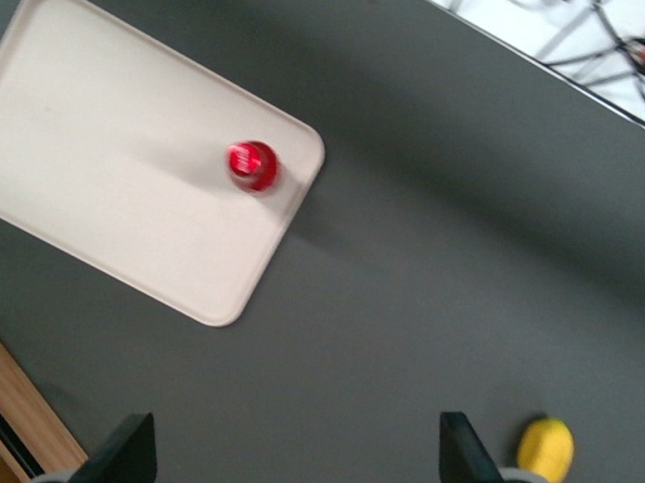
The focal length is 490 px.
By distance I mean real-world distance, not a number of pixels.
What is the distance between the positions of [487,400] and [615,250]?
0.255m

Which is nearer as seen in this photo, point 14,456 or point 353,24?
point 14,456

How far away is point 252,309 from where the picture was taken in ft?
1.948

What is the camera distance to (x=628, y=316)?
62.5 cm

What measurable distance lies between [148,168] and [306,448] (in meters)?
0.398

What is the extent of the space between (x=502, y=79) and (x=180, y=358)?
0.524 m

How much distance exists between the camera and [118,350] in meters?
0.586

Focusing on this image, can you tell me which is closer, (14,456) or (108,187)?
(14,456)

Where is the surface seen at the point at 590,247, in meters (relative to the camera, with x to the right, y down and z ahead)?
(0.343, 0.008, 0.617)

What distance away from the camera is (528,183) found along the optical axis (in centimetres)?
60.7

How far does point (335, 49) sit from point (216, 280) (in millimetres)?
312

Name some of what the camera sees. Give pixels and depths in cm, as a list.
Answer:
- tray (78, 142): 56.7 cm

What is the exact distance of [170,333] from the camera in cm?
58.9

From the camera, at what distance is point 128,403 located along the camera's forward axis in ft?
1.936

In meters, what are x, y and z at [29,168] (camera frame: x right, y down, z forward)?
(-0.344, -0.085, 0.566)

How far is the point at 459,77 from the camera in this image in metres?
0.594

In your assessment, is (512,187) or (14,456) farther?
(512,187)

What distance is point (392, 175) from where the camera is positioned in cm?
59.5
